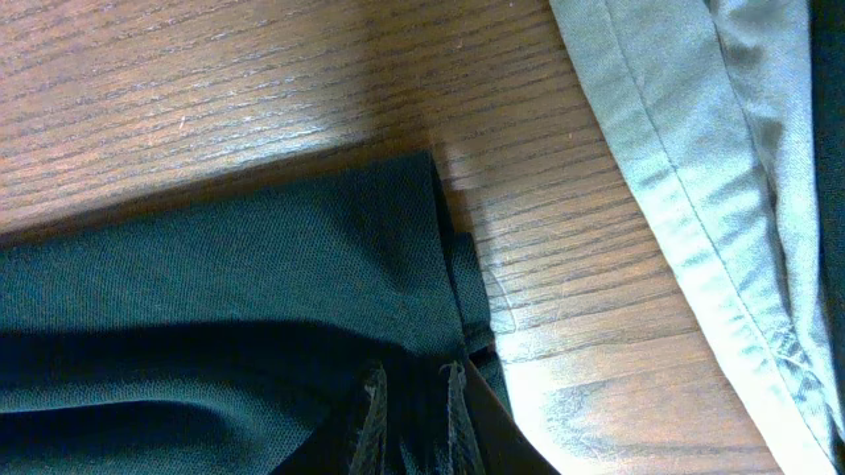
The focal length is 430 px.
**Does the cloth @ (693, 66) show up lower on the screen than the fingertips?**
no

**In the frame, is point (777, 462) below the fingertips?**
yes

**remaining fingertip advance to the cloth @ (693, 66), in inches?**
1.8

